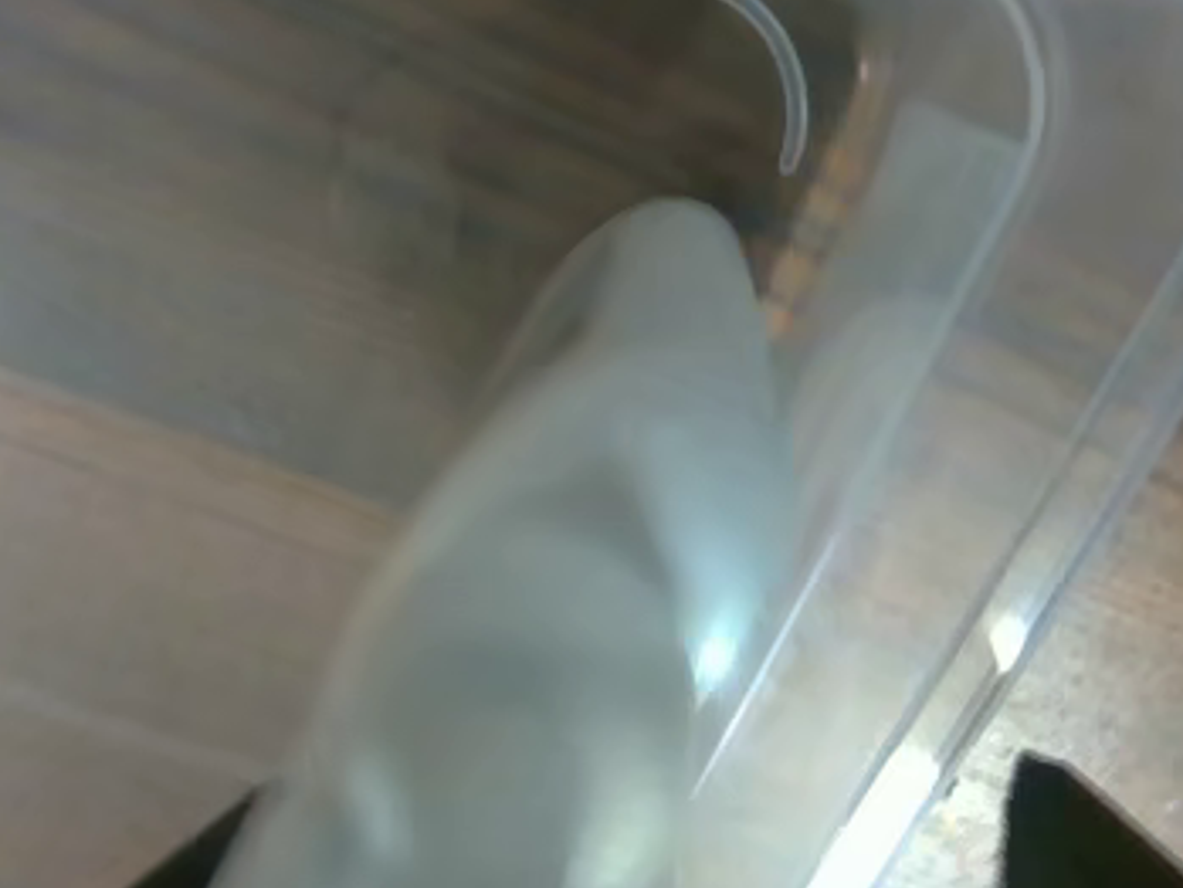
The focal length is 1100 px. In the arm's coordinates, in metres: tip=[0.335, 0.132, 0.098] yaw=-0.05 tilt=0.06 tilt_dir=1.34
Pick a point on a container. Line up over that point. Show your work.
Container: pixel (99, 133)
Where the gripper would land: (617, 409)
Gap right in the picture ≈ -0.084 m
Gap up in the picture ≈ 0.048 m
Picture right, in the arm's axes = (cos(yaw), sin(yaw)) = (cos(-0.05), sin(-0.05)) = (0.999, -0.050)
Picture up, in the arm's axes = (-sin(yaw), cos(yaw)) = (0.050, 0.999)
Move = gap right · picture right + gap up · picture up = -0.084 · (0.999, -0.050) + 0.048 · (0.050, 0.999) = (-0.082, 0.052) m
Target = tip + move = (0.335, 0.132) + (-0.082, 0.052) = (0.253, 0.184) m
Length of the move = √((-0.082)² + 0.052²) = 0.097 m
Lined up before the move (within 0.02 m)? 0.097 ≥ 0.02, so no
